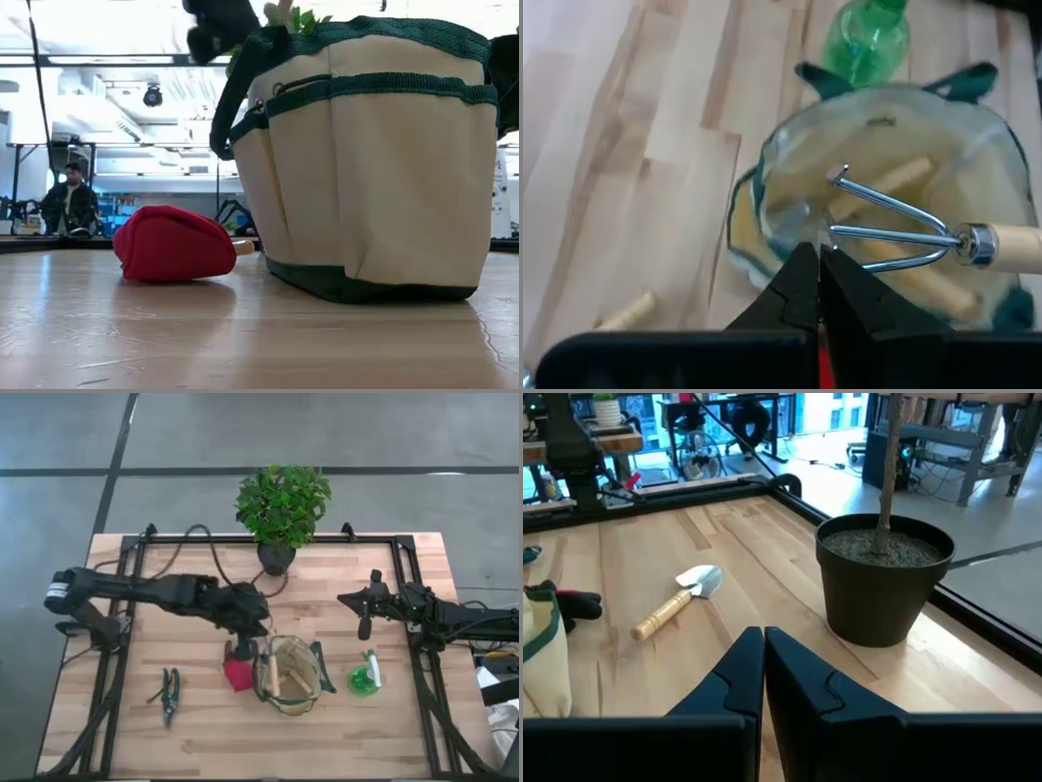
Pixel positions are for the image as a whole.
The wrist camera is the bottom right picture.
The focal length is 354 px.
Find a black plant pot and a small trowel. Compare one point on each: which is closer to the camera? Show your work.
Black plant pot: pixel (883, 578), depth ≈ 28.7 cm
Small trowel: pixel (674, 603), depth ≈ 39.1 cm
Depths: 28.7 < 39.1
Closer to the camera: black plant pot
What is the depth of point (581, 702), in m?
0.30
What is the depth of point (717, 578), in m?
0.44
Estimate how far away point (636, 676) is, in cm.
32.1
